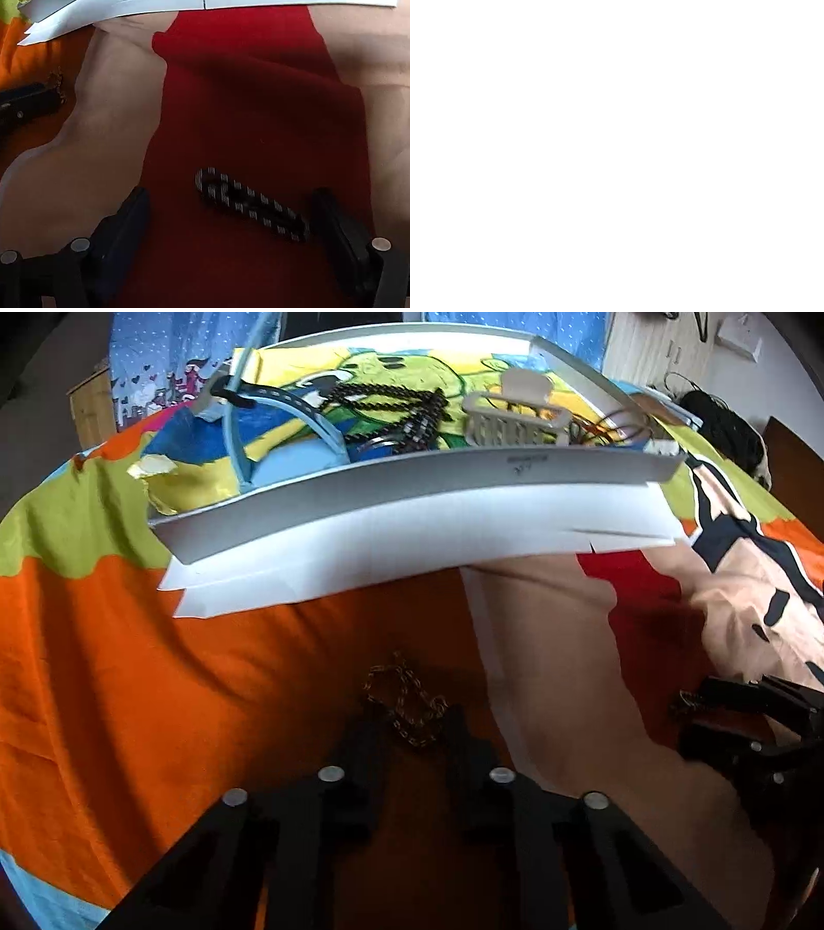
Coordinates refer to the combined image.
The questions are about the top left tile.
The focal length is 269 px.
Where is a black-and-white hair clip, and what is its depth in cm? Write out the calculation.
Position in the image: (252, 204)
Opposite edges: (245, 218), (259, 192)
Span in the image = sqrt((259 - 245)^2 + (218 - 192)^2) = 30 px
Actual span: about 1.3 cm
Distance = focal length * actual span / span in the image = 269 * 1.3 / 30 = 11.7 cm
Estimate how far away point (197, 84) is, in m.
0.14
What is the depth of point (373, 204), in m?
0.10
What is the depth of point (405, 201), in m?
0.09
